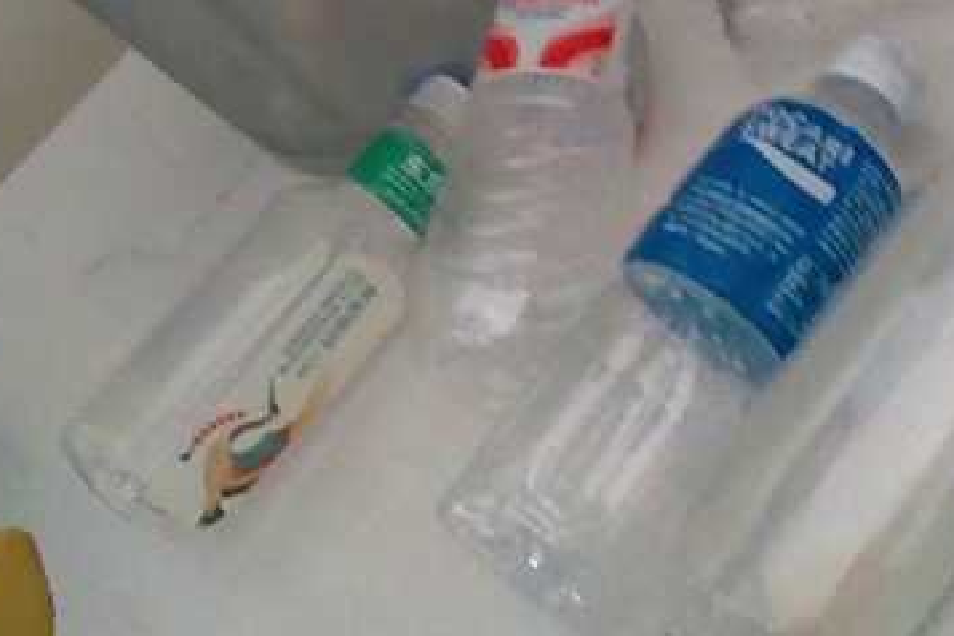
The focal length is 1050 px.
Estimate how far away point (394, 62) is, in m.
0.436
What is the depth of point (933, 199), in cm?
27.6
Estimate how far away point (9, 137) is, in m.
0.718
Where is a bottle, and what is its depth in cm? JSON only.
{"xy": [573, 498], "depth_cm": 28.2}
